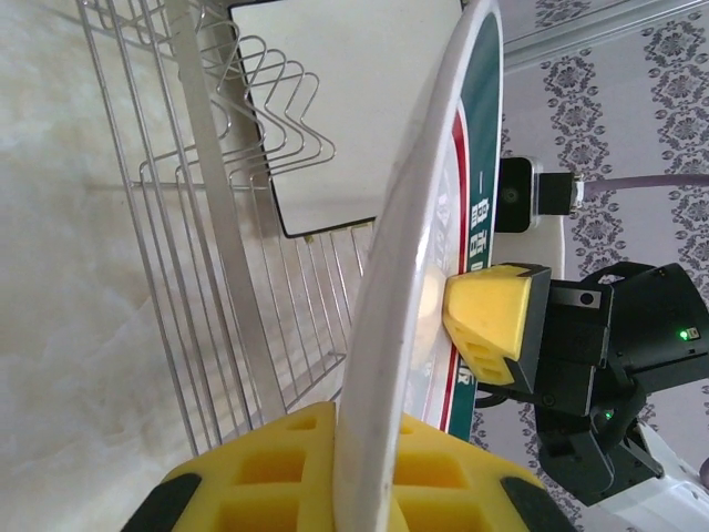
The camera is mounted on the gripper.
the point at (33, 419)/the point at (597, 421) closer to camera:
The point at (33, 419).
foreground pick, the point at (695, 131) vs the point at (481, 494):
The point at (481, 494).
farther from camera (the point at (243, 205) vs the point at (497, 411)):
The point at (497, 411).
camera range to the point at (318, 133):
15.6 inches.
